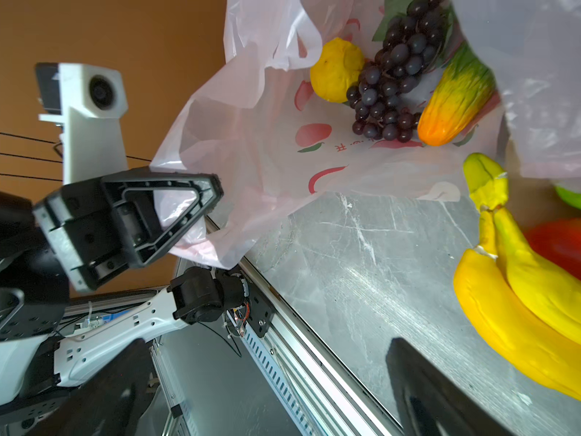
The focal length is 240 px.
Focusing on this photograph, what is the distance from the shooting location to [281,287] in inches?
18.01

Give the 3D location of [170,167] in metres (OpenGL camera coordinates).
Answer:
(-0.084, 0.033, -0.163)

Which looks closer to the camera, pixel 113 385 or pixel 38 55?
pixel 113 385

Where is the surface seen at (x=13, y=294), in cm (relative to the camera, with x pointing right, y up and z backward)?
(-24.5, -6.4, -19.9)

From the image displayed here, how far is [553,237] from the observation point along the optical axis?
18.7 centimetres

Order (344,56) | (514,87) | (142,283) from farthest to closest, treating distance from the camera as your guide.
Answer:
(142,283) → (344,56) → (514,87)

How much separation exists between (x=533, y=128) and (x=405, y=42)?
23.0cm

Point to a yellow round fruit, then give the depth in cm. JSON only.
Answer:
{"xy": [337, 70], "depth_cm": 32.8}

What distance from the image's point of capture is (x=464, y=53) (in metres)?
0.251

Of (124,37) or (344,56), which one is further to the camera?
(124,37)

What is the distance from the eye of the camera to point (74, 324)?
1.886ft

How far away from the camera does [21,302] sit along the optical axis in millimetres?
199

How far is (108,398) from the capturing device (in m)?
0.068

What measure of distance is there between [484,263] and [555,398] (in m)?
0.157

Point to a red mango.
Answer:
[580, 249]

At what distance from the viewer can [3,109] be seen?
38.3cm

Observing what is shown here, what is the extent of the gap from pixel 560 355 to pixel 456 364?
140mm

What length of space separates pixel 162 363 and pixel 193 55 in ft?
2.893

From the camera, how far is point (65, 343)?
1.195 feet
